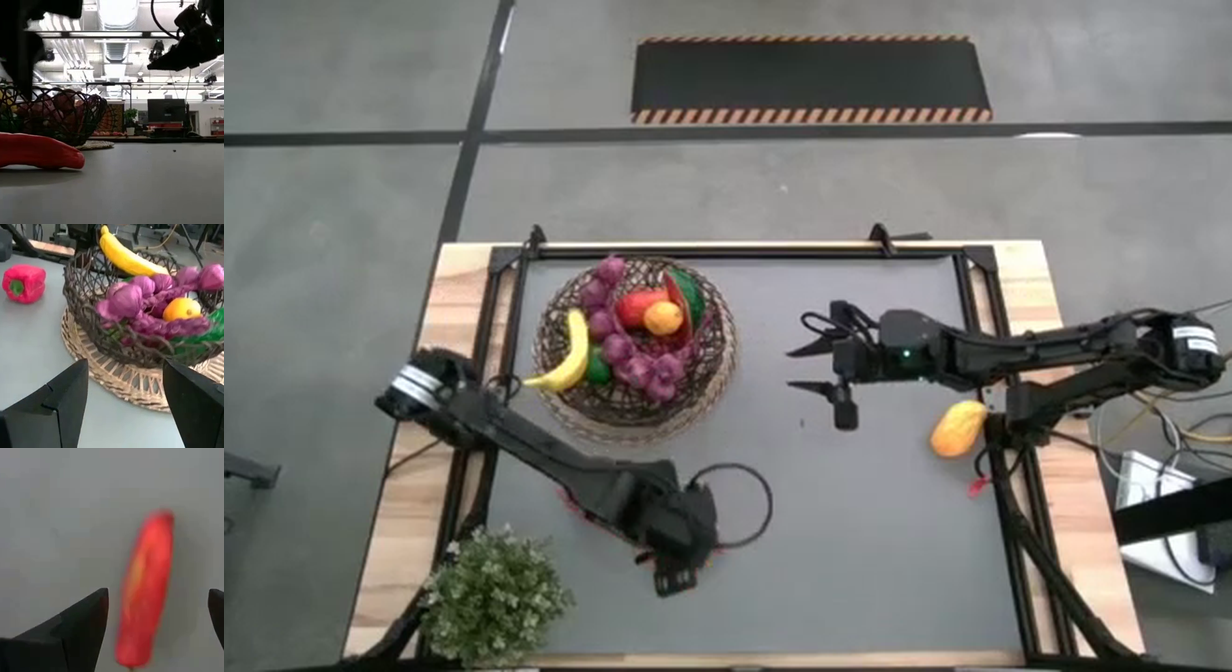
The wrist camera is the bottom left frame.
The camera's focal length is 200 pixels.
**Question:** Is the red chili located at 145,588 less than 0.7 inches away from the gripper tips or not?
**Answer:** no

